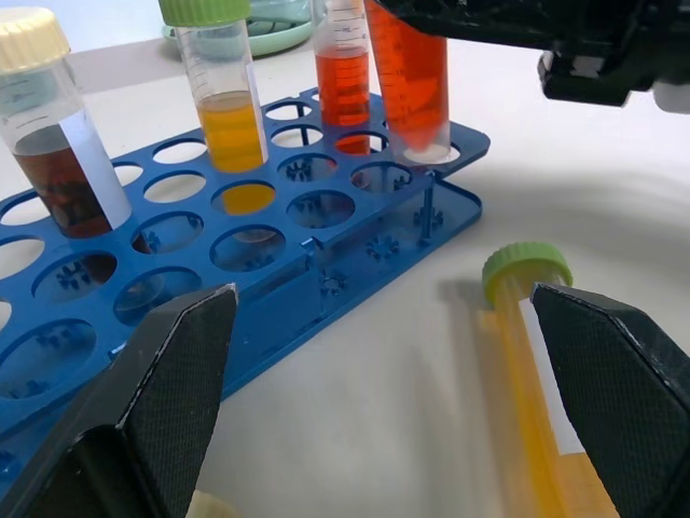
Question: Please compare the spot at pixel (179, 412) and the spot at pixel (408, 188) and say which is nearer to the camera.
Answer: The spot at pixel (179, 412).

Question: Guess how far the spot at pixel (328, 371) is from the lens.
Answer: 16.8 cm.

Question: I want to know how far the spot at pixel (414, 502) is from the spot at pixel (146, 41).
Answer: 63.2 cm.

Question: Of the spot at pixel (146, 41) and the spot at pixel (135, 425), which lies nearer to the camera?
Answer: The spot at pixel (135, 425).

